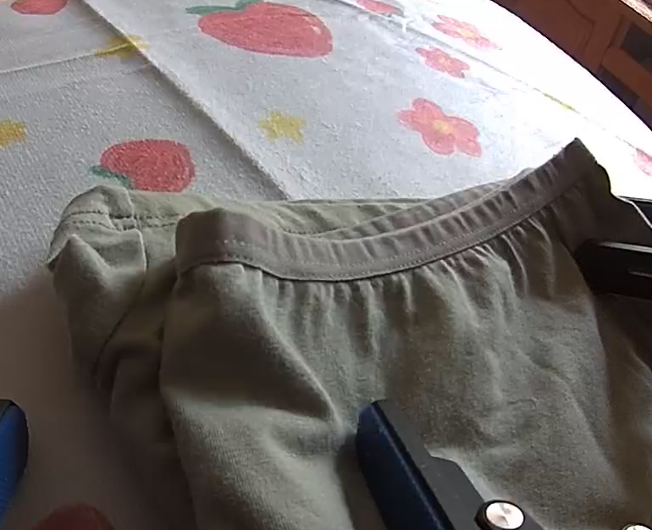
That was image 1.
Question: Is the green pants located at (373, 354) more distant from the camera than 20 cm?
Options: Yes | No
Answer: No

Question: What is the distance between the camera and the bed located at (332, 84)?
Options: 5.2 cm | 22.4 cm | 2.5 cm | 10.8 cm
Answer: 22.4 cm

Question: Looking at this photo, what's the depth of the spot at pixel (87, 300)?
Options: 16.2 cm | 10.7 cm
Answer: 10.7 cm

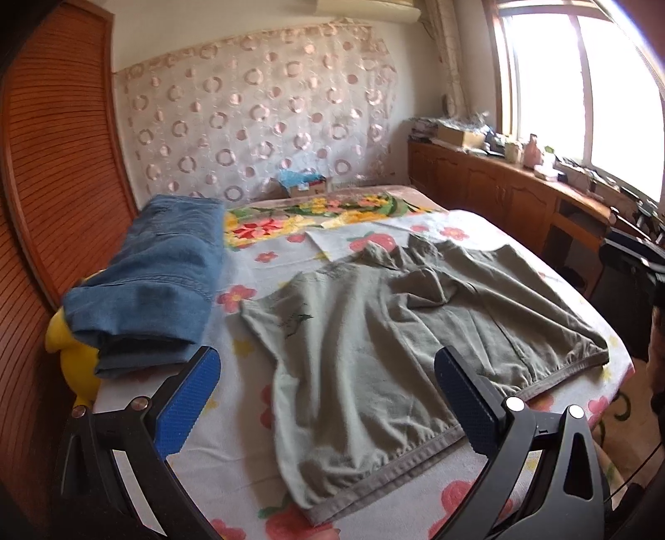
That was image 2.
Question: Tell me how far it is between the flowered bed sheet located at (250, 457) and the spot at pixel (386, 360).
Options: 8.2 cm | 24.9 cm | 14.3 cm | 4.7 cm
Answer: 14.3 cm

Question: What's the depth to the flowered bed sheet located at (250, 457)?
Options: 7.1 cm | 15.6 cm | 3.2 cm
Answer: 15.6 cm

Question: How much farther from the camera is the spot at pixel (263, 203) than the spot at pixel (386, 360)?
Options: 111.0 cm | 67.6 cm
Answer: 111.0 cm

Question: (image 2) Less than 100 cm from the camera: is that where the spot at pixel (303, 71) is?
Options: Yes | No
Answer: No

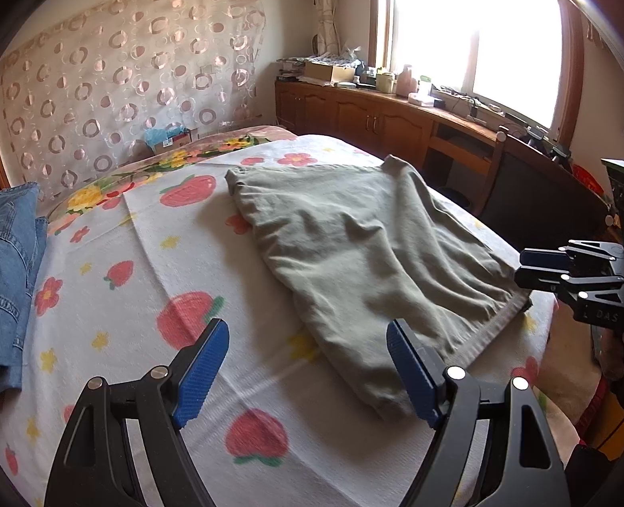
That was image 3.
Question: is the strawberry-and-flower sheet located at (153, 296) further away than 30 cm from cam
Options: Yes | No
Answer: No

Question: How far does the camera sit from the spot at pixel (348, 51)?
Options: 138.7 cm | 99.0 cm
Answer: 138.7 cm

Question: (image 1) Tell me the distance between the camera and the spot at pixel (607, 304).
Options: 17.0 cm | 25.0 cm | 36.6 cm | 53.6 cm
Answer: 17.0 cm

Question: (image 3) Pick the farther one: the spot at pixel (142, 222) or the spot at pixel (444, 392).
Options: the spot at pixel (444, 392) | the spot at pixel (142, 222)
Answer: the spot at pixel (142, 222)

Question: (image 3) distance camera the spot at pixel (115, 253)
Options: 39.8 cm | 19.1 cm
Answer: 19.1 cm

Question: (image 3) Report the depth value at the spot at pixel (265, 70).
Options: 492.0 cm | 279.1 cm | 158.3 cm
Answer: 158.3 cm

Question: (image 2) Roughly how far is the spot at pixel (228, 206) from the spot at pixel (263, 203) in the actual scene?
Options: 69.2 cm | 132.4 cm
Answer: 69.2 cm

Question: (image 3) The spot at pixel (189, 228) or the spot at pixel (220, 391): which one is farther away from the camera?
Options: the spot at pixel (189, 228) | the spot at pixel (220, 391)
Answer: the spot at pixel (189, 228)

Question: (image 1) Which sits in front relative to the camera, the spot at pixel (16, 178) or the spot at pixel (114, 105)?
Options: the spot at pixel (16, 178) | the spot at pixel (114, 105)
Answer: the spot at pixel (16, 178)

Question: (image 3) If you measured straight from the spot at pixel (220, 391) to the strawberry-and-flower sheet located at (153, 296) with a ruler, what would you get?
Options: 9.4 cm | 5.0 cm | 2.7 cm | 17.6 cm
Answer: 9.4 cm

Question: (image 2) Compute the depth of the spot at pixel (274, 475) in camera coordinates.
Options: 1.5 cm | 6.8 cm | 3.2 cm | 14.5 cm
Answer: 14.5 cm

